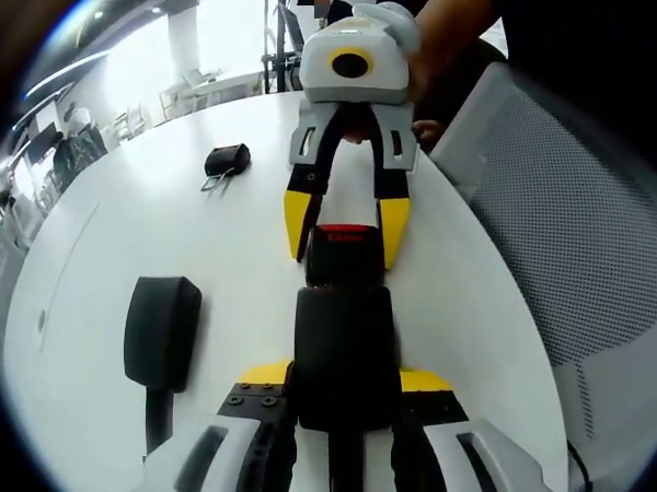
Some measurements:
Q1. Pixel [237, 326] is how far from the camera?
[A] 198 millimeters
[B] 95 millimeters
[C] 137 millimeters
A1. C

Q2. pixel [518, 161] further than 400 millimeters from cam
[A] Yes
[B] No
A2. B

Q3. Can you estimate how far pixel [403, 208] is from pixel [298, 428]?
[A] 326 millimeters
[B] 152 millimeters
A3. B

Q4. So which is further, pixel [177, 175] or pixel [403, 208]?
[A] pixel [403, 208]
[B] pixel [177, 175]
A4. B

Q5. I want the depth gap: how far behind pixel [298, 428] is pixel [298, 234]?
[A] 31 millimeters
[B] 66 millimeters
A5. B

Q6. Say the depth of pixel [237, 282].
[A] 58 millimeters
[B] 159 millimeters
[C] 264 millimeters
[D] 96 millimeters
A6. B

